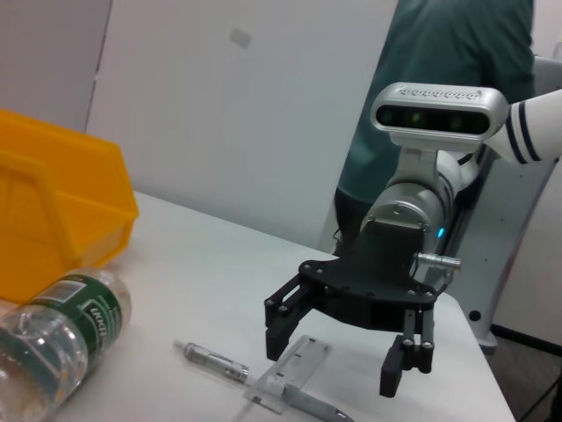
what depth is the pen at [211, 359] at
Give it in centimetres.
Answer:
Approximately 41.4 centimetres
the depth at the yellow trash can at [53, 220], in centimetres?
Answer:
Approximately 39.6 centimetres
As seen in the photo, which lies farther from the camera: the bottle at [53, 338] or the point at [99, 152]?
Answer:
The point at [99, 152]
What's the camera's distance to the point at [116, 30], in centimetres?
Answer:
Approximately 79.8 centimetres
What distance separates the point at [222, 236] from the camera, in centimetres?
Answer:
Approximately 74.0 centimetres
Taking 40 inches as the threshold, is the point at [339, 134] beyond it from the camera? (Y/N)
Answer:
N
